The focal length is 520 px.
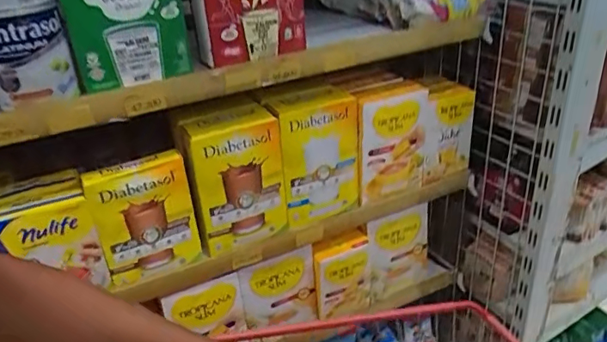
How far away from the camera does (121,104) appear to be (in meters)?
0.68

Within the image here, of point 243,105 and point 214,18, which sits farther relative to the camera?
point 243,105

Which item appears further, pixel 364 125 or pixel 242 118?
pixel 364 125

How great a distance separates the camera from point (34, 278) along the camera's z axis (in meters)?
0.46

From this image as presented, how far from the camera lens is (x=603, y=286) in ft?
3.83

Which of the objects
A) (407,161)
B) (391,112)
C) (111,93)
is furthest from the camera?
(407,161)

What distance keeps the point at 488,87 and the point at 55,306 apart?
2.780 feet

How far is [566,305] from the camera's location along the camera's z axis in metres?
1.09

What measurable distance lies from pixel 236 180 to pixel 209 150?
66mm

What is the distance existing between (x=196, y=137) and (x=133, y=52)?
0.479 feet

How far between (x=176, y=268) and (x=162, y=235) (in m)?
0.07

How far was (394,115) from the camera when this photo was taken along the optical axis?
2.821ft

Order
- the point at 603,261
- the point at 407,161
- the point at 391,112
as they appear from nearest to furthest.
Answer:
1. the point at 391,112
2. the point at 407,161
3. the point at 603,261

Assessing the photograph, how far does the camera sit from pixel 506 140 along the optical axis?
38.05 inches

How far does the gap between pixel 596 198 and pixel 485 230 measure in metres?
0.22

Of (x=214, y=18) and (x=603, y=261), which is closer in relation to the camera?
(x=214, y=18)

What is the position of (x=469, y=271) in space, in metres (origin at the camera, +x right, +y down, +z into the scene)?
(0.369, 0.224, 1.167)

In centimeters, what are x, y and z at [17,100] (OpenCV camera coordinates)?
(-35.7, -8.8, 65.3)

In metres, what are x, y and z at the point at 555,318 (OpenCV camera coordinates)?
(0.530, 0.310, 1.098)

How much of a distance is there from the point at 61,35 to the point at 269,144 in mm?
317

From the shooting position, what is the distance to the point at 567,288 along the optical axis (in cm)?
107.1

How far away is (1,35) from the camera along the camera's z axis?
1.943 ft

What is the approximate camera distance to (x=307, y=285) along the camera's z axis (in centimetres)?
93.9
